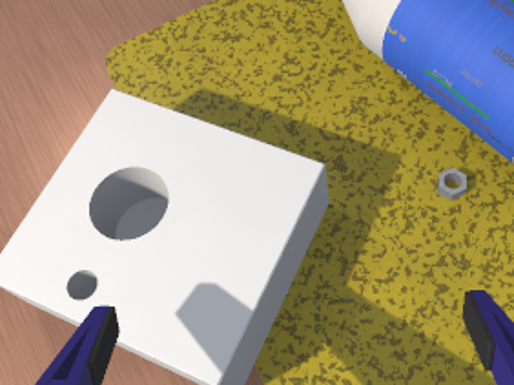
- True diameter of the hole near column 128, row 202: 1.0 inches
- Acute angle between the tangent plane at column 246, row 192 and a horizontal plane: 0 degrees
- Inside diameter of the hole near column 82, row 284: 0.4 inches
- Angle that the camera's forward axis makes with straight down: 27 degrees
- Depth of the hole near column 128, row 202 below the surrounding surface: 1.0 inches
